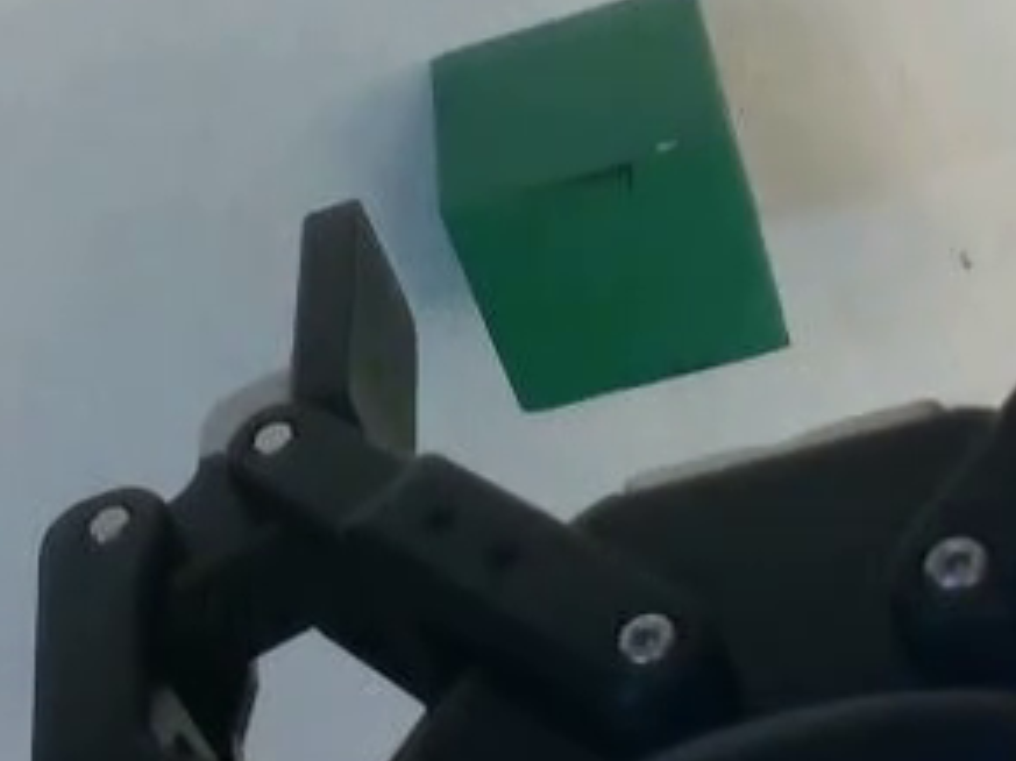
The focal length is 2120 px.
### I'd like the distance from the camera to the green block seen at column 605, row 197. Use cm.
35.3

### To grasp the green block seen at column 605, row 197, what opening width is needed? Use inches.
2.0

